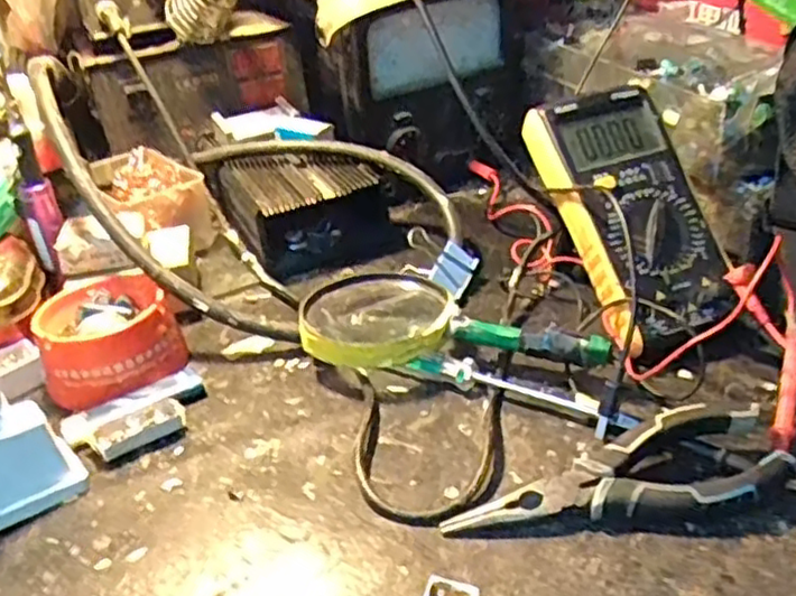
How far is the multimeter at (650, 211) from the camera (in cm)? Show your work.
Edges: (570, 99), (684, 339)
True size ~ 16.2 cm
Apparent size = sqrt((684 - 570)**2 + (339 - 99)**2) = 266 px
Focal length ~ 770 px
Depth = focal length * true size / apparent size = 770 * 16.2 / 266 = 46.9 cm
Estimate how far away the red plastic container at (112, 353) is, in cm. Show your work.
Edges: (42, 366), (174, 314)
True size ~ 9.0 cm
Apparent size = sqrt((174 - 42)**2 + (366 - 314)**2) = 142 px
Depth = focal length * true size / apparent size = 770 * 9.0 / 142 = 48.8 cm
